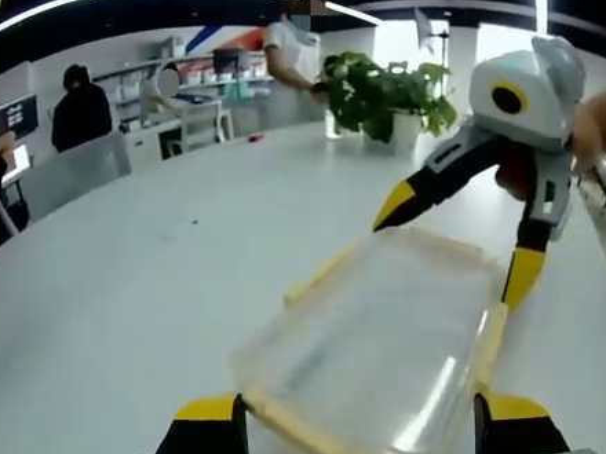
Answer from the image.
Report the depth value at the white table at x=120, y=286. about 0.298 m
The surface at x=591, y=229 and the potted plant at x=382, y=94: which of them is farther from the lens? the potted plant at x=382, y=94
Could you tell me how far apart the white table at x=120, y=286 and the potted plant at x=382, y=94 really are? about 0.655 m
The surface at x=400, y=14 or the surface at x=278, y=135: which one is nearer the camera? the surface at x=278, y=135
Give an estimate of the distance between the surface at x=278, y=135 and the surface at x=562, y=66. about 1.027 m
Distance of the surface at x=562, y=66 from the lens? about 0.110 m
